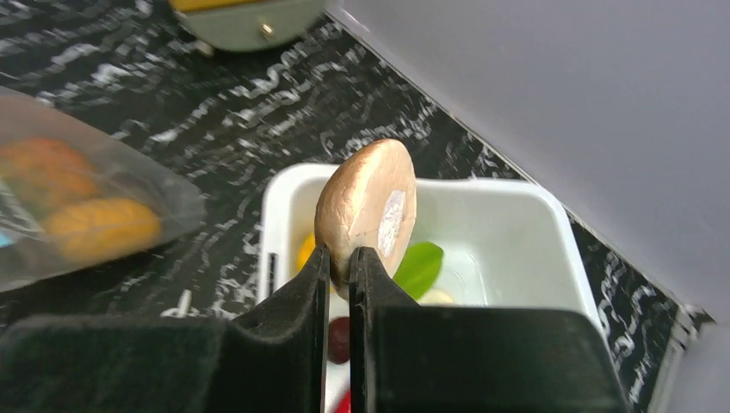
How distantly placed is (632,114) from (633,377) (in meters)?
0.352

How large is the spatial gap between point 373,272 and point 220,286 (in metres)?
0.360

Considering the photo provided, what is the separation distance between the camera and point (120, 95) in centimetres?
48.8

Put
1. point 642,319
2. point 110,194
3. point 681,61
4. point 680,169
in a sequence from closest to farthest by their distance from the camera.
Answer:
point 110,194, point 681,61, point 680,169, point 642,319

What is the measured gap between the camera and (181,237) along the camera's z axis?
1.405 ft

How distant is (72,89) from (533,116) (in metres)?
0.634

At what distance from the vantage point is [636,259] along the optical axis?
1.931 feet

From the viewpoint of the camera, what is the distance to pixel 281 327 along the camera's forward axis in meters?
0.069

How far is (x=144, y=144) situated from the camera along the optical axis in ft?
1.537

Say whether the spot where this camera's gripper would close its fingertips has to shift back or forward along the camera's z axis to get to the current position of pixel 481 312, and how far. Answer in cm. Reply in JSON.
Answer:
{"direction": "back", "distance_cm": 11.5}

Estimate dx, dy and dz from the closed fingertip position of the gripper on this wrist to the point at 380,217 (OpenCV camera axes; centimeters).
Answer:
(1.4, -1.4, 0.7)

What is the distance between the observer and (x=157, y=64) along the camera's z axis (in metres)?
0.522

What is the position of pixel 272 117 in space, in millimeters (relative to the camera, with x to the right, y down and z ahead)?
(-133, -133, 534)

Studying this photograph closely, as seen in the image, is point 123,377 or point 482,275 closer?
point 123,377

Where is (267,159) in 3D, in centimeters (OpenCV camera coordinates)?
(-13.2, -6.8, 50.4)

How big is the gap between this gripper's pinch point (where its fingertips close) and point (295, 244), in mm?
193

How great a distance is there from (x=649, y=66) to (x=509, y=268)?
284 millimetres

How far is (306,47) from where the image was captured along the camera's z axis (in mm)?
606

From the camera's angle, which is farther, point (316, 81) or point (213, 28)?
point (316, 81)

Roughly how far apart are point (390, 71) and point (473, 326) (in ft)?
2.126

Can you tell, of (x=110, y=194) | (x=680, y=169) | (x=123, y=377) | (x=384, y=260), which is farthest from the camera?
(x=680, y=169)

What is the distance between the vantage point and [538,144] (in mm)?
582

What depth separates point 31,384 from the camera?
30mm

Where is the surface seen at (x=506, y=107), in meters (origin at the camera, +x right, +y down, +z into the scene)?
(0.219, -0.160, 0.576)

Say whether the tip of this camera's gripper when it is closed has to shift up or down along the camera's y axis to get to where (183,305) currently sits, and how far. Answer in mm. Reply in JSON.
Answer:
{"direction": "down", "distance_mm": 86}

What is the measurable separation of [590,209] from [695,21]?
0.290 meters
